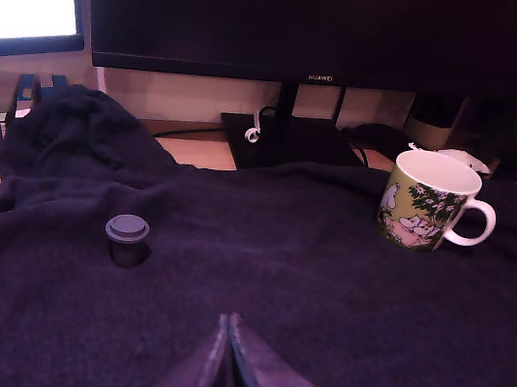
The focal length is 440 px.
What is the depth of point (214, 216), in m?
0.46
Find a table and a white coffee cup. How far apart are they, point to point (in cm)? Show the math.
Table: at (304, 286), depth ≈ 38.9 cm
White coffee cup: at (432, 201), depth ≈ 41.8 cm
Offset across the image ≈ 14.9 cm
Depth offset = 41.8 - 38.9 = 2.9 cm
Total distance = √(offset across the image² + depth offset²) = √(14.9² + 2.9²) = 15.2 cm
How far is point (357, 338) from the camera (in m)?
0.35
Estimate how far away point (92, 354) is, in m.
0.31
